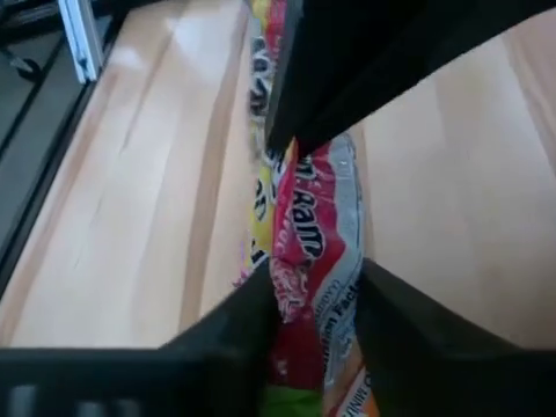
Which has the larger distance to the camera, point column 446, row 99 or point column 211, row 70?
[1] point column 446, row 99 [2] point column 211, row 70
2
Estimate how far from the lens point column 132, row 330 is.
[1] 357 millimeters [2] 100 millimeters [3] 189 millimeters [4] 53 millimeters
3
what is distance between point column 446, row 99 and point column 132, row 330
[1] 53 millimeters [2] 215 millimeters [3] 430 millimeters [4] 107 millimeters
2
